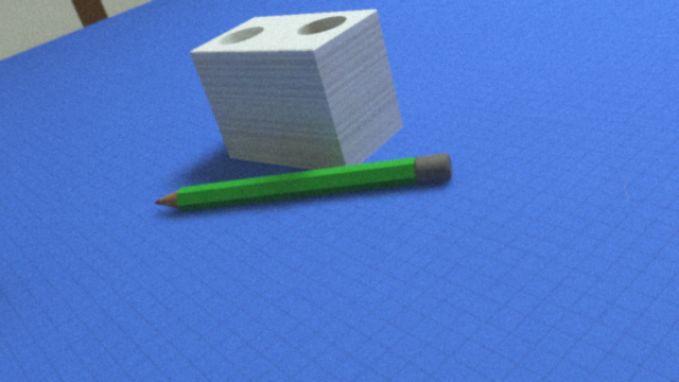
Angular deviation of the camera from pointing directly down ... 61°
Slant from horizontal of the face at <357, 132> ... 90°
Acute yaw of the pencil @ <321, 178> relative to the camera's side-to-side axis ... 12°
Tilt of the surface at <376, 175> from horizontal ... 61°
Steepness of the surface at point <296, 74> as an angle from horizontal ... 90°
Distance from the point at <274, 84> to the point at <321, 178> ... 4.9 centimetres
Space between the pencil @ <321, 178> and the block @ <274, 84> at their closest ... 0.8 centimetres
